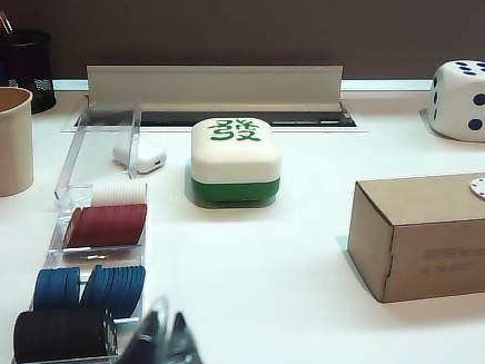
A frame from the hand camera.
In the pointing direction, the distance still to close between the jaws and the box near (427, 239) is 21.2 centimeters.
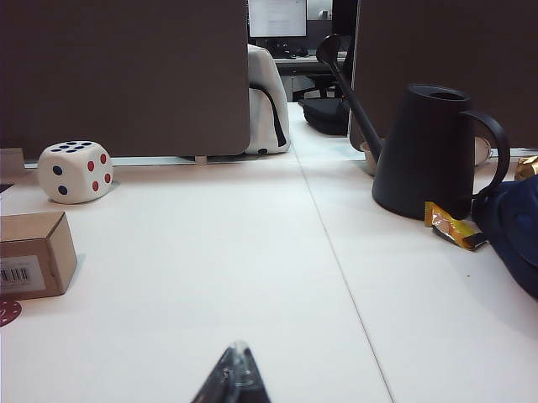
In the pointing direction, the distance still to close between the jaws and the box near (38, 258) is 22.2 centimeters.
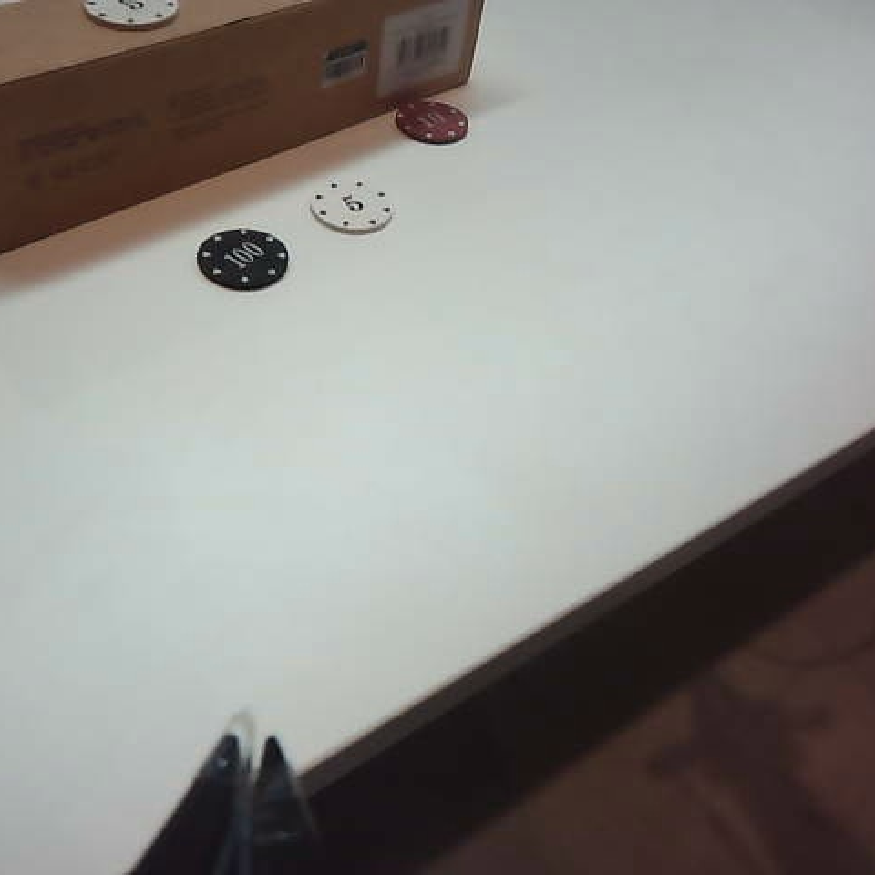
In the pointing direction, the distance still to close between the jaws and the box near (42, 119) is 27.3 centimeters.
